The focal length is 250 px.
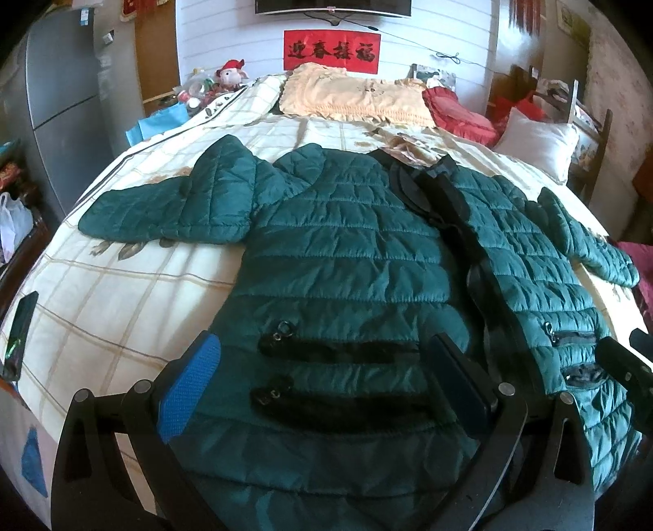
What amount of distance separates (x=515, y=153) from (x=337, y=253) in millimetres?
1013

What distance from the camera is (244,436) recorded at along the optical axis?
0.390ft

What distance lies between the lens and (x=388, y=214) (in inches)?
10.93

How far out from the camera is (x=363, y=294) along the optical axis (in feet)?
0.64

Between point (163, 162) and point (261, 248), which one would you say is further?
point (163, 162)

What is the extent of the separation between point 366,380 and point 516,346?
0.13m

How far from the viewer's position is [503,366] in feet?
0.48

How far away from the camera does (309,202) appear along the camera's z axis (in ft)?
0.94

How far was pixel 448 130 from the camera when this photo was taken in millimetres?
835

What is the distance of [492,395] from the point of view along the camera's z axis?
0.198 ft

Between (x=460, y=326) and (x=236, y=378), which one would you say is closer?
(x=236, y=378)

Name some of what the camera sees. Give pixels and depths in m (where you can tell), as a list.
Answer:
- red cushion (457,114): 0.822 m
- dark green quilted jacket (347,253): 0.226 m
- yellow pillow (355,98): 0.859 m
- grey fridge (61,94)
- white pillow (535,143)
- bed (123,294): 0.223 m

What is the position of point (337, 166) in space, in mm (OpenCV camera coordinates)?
(22, -152, 358)

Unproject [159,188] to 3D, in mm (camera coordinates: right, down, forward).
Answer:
(-268, -129, 335)

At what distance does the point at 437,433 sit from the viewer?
0.12 meters

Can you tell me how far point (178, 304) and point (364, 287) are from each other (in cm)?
17.8

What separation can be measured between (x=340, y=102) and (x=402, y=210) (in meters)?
0.83

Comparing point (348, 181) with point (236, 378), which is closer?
point (236, 378)
